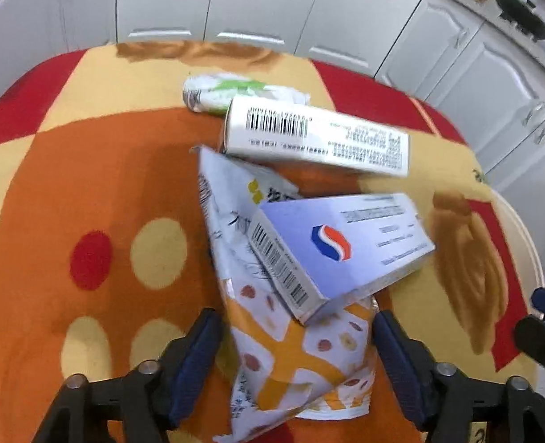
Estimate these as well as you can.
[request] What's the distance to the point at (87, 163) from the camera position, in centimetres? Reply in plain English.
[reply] I'd say 14.6 cm.
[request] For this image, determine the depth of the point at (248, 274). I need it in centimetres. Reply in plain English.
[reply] Looks like 9.6 cm.
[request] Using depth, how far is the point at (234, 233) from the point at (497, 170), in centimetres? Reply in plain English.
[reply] My estimate is 87.0 cm.
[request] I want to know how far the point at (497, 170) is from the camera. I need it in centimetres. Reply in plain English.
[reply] Maybe 61.2 cm.
